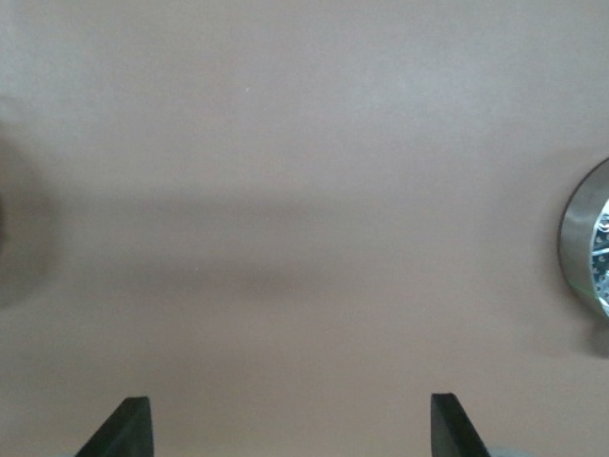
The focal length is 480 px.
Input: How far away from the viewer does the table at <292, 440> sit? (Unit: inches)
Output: 26.7in
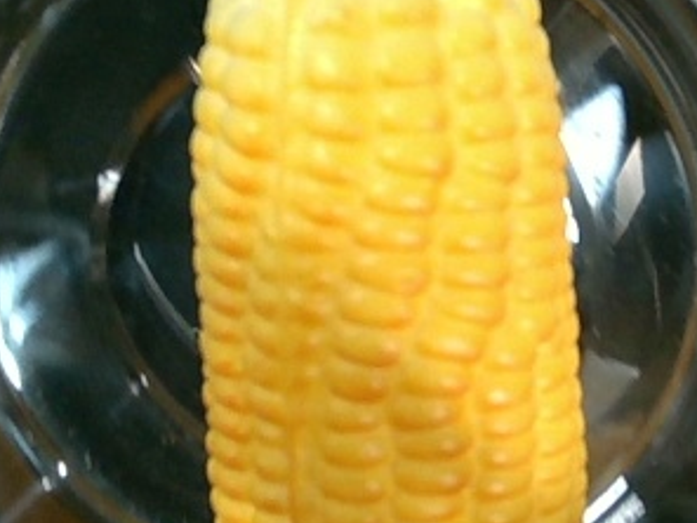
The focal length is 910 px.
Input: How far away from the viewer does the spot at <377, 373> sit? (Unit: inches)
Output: 3.8in
